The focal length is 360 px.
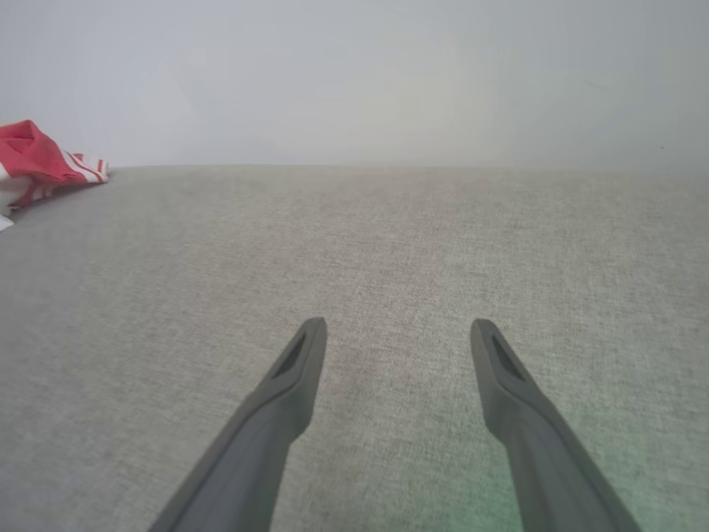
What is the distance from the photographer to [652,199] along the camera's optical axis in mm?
201

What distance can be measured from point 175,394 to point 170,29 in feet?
1.801

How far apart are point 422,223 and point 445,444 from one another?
0.437 ft

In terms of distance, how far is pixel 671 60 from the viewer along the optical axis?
0.325m

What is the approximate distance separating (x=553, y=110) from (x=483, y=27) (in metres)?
0.115

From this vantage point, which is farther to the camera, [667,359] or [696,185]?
[696,185]

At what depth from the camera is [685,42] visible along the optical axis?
1.027 ft

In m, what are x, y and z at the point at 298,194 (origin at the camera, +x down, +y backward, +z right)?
(-0.052, -0.280, -0.040)

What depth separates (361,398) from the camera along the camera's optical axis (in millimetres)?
127

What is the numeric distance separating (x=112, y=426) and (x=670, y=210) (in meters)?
0.288

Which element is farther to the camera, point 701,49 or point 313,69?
point 313,69

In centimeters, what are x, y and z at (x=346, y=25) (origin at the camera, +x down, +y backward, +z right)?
(-27.2, -43.3, -0.7)

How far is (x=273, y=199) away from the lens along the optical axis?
0.279 m

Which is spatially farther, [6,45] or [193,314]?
[6,45]

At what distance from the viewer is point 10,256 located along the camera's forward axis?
284 millimetres

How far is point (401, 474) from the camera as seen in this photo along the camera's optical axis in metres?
0.104

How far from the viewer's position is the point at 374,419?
0.120 metres

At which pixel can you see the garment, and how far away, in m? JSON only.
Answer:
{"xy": [2, 159], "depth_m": 0.348}
